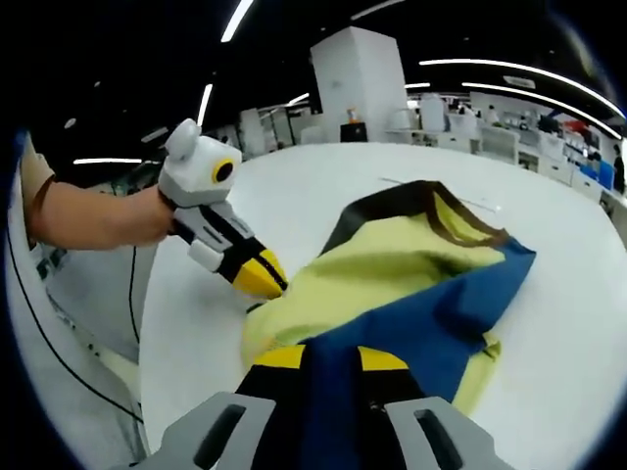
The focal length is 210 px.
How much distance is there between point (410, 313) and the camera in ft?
0.415

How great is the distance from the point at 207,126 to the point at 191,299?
5718 mm

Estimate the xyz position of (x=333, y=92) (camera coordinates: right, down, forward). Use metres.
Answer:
(0.168, -2.506, 2.642)

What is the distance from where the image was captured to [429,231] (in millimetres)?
238

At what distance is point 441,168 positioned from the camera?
1.590 feet

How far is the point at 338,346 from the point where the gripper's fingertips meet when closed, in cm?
1.7

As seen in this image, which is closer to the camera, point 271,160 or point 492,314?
point 492,314

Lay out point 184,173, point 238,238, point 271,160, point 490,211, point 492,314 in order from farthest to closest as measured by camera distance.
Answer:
point 271,160
point 490,211
point 238,238
point 184,173
point 492,314

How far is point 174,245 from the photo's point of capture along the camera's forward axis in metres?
0.415

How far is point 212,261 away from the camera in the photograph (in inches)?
6.57

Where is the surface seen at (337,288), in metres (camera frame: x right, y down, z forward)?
(0.012, 0.033, 0.173)

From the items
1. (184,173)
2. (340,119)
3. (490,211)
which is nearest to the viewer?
(184,173)

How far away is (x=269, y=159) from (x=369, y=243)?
123.4cm

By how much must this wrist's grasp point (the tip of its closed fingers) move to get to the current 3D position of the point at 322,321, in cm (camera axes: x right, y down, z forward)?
(-1.1, -0.4, 1.4)

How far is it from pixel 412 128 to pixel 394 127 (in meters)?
0.284

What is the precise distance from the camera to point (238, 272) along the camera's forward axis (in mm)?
178

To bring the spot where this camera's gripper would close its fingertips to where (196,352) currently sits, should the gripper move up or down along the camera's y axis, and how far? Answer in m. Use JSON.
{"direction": "down", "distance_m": 0.051}

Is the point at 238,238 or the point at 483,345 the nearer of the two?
the point at 483,345

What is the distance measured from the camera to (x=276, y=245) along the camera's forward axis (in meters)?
0.303

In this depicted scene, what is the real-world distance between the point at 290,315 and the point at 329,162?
70.8 centimetres

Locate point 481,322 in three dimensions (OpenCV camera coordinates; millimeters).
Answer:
(110, 51, 107)

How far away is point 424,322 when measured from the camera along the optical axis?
123 millimetres

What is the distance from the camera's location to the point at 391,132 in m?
2.461

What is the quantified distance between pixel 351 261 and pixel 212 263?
124 mm

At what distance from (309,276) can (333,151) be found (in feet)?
3.042

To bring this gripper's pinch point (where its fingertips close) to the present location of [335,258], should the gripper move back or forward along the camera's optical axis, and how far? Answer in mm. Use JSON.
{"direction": "forward", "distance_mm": 57}

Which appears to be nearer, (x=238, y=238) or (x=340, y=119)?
(x=238, y=238)
